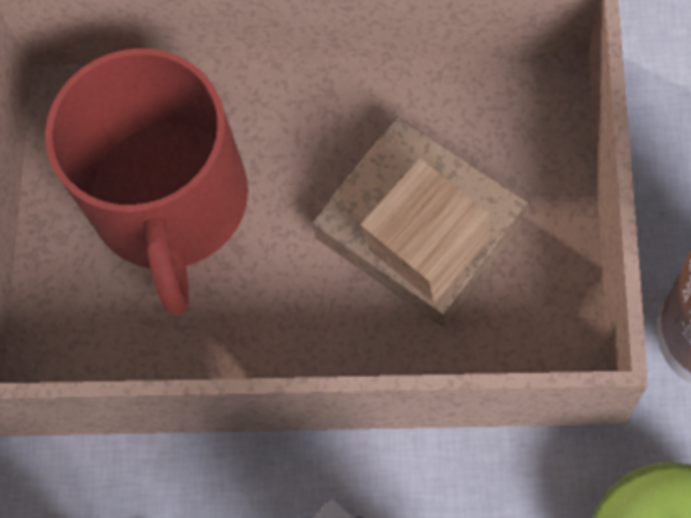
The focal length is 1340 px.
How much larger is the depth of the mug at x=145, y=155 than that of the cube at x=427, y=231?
3.5 in
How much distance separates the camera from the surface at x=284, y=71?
27.3 in
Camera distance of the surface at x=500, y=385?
22.0 in
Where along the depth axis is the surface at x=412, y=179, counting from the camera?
23.5 in
